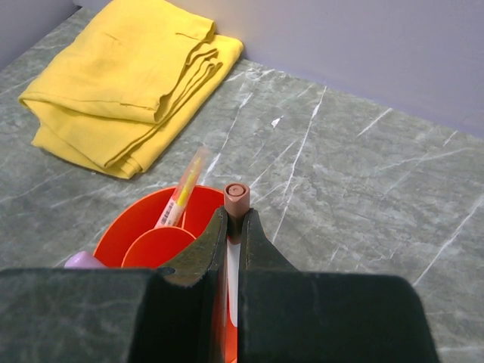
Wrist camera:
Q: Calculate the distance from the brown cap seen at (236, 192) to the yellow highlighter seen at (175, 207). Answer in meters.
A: around 0.119 m
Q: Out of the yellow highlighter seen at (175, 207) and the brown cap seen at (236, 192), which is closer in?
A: the brown cap
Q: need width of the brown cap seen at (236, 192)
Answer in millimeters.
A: around 12 mm
